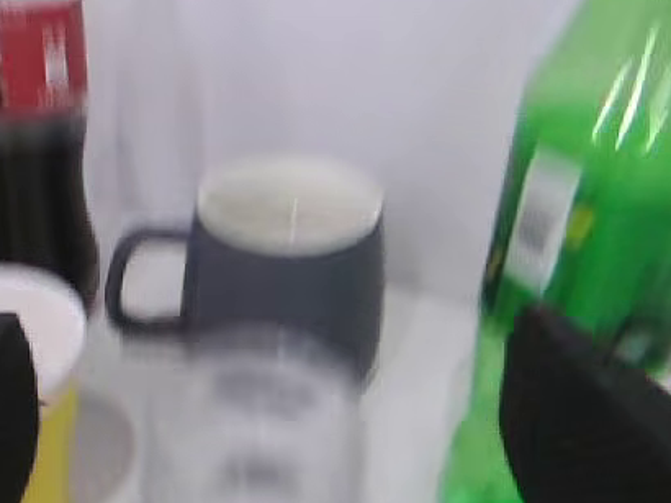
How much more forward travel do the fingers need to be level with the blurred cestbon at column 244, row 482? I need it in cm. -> 14.2 centimeters along the approach axis.
